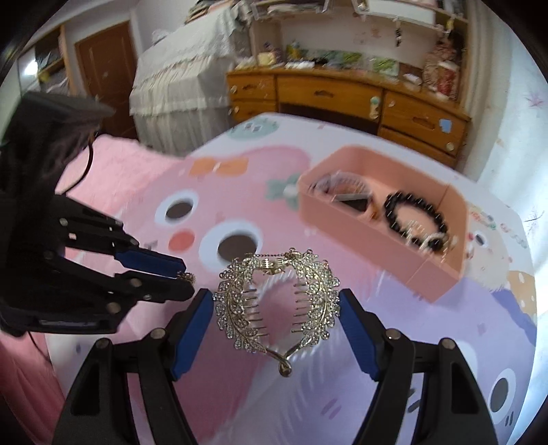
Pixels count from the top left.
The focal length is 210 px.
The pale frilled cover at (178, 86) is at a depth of 1008 millimetres.
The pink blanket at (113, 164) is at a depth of 714 millimetres.
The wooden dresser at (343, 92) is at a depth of 658 millimetres.
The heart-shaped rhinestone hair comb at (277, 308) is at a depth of 169 millimetres.
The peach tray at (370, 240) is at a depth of 169 millimetres.
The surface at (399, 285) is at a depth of 168 millimetres.
